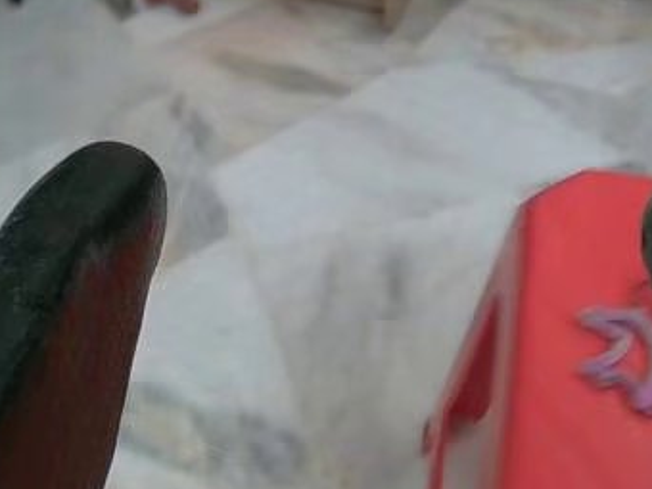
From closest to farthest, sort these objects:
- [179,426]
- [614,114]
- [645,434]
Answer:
[645,434] → [179,426] → [614,114]

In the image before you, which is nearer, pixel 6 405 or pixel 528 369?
pixel 6 405

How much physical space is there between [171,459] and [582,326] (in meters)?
0.553

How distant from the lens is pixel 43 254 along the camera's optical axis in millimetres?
73

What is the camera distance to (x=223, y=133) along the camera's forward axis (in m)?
1.152

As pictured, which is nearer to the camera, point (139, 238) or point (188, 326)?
point (139, 238)

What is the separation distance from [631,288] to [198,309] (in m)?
0.623

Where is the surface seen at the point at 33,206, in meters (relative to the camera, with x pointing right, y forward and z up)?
(-0.030, 0.082, 0.004)

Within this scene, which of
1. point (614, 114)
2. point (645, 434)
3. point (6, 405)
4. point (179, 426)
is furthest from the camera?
point (614, 114)

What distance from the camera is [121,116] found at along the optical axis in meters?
1.181

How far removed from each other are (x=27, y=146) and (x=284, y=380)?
54.7cm

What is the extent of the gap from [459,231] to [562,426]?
2.172ft

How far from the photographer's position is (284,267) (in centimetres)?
99.0

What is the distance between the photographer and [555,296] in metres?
0.421

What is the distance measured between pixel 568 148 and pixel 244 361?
567mm

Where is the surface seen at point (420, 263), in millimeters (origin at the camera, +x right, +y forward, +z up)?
(121, 991, -23)

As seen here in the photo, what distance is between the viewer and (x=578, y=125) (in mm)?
1155

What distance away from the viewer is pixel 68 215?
8.0 cm

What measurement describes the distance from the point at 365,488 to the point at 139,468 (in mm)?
234

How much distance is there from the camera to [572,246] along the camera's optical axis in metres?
0.444

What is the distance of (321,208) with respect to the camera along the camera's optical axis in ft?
3.453

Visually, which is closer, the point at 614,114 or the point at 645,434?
the point at 645,434

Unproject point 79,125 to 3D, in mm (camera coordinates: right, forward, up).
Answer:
(-371, 1170, 180)
